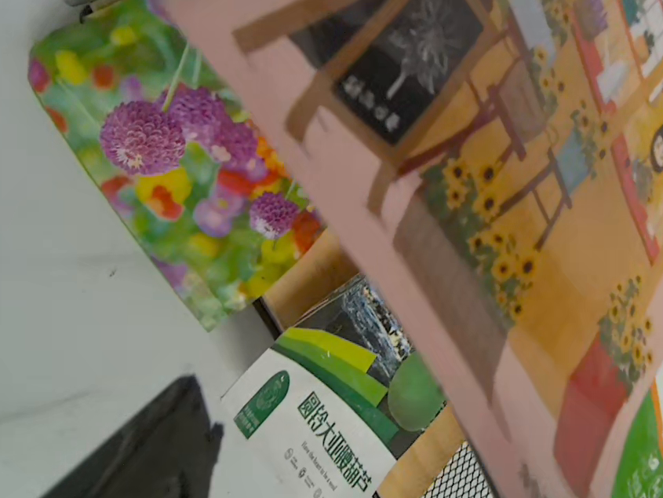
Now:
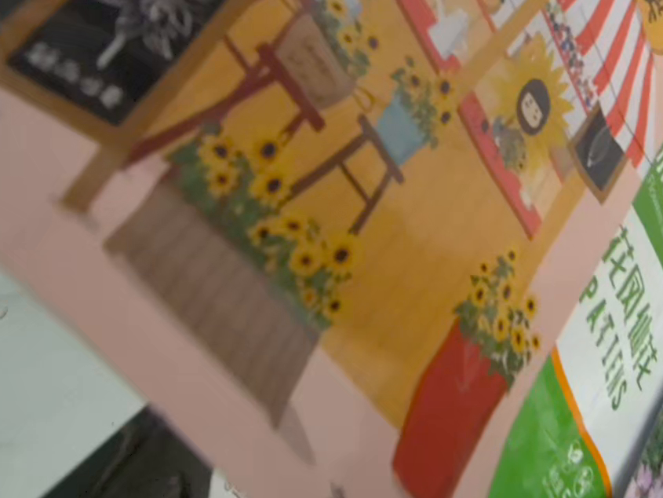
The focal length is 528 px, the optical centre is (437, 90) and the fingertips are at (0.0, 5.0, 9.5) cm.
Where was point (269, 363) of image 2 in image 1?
[481, 352]
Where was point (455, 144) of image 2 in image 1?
[607, 177]
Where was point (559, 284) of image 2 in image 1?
out of view
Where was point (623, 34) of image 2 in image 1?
out of view
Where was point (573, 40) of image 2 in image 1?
out of view
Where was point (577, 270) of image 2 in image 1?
out of view
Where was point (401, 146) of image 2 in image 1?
[572, 177]
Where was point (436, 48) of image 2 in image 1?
[601, 93]
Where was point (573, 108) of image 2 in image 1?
out of view
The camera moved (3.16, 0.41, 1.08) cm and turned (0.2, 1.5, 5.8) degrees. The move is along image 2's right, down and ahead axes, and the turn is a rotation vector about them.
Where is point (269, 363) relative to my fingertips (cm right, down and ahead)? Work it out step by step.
Match in image 1: (481, 352)
Lens distortion: small
Corrected for the turn = (481, 352) rotated by (-0.2, -1.5, -5.8) degrees = (493, 349)
Shift in x = 493 - 269 = 224 px
Pixels from centre = 493 - 437 = 56 px
Depth = (focal length * move right - pixels from centre * move ahead) / shift = (528 * 3.16 - 56 * 1.08) / 224 = (1668.48 - 60.48) / 224 = 1608 / 224 = 7.2 cm
Right of the camera: about -2.3 cm
Down from the camera: about 3.5 cm
Offset = (right, down, depth) - fingertips = (-2.3, 3.5, 7.2) - (0.0, 5.0, 9.5) = (-2.3, -1.5, -2.3) cm
Would the fingertips close on that exact spot? no
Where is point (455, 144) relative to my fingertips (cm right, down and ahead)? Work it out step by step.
Match in image 1: (607, 177)
Lens distortion: small
Corrected for the turn = (607, 177) rotated by (-0.2, -1.5, -5.8) degrees = (600, 161)
Shift in x = 600 - 455 = 145 px
Pixels from centre = 600 - 437 = 163 px
Depth = (focal length * move right - pixels from centre * move ahead) / shift = (528 * 3.16 - 163 * 1.08) / 145 = (1668.48 - 176.04) / 145 = 1492.44 / 145 = 10.3 cm
Right of the camera = (x - centre x) * depth / focal length = (455 - 437) * 10.3 / 528 = 0.4 cm
Down from the camera = (y - centre y) * depth / focal length = (144 - 90) * 10.3 / 528 = 1.1 cm
Offset = (right, down, depth) - fingertips = (0.4, 1.1, 10.3) - (0.0, 5.0, 9.5) = (0.4, -3.9, 0.8) cm
Would the fingertips close on that exact spot? no
